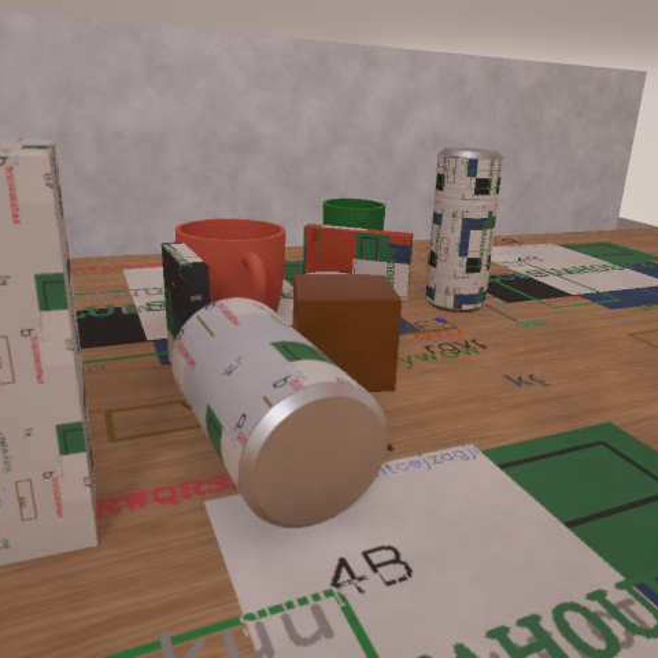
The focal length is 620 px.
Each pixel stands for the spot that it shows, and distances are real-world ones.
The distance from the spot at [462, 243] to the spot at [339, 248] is 11 centimetres.
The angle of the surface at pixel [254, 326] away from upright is 86°.
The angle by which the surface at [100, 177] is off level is 90°.
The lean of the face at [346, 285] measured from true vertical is 90°.
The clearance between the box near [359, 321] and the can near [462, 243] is 12 centimetres.
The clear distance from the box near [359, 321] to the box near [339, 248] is 14 centimetres.
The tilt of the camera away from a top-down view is 69°.
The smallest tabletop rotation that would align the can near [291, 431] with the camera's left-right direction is 65°.
